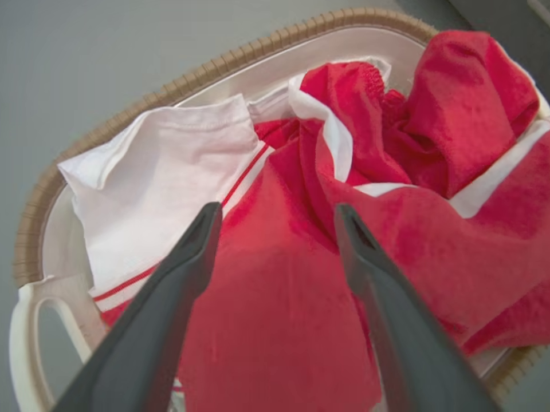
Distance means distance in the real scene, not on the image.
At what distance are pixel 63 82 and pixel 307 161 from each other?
343 millimetres

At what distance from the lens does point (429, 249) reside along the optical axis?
0.131m

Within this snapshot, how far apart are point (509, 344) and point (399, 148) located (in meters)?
0.118

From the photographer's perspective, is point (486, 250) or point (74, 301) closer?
point (486, 250)

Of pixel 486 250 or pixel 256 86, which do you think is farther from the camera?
pixel 256 86

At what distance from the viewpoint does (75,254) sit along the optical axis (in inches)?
6.56

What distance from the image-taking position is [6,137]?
30.8 cm

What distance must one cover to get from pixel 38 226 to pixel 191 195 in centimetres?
9.1

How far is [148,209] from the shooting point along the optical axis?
7.61 inches

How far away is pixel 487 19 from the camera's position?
0.292m

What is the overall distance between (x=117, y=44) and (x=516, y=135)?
415mm

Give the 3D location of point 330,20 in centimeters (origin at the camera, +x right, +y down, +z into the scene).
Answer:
(3.7, -12.3, 17.9)

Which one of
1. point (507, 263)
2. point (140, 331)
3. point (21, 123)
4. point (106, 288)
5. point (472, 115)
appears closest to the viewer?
point (140, 331)

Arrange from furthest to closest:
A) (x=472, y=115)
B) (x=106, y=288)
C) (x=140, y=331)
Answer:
(x=106, y=288)
(x=472, y=115)
(x=140, y=331)

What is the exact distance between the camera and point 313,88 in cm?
17.6

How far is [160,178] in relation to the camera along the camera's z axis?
19.3cm

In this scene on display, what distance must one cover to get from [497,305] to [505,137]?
0.085m

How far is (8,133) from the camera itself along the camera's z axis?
308mm

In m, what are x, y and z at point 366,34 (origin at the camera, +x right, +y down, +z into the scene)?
(0.066, -0.124, 0.195)

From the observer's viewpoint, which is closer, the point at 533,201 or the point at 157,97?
the point at 533,201

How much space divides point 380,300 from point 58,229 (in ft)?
0.572

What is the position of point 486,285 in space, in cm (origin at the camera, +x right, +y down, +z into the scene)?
(9.3, 3.5, 12.3)

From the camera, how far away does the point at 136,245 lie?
190mm
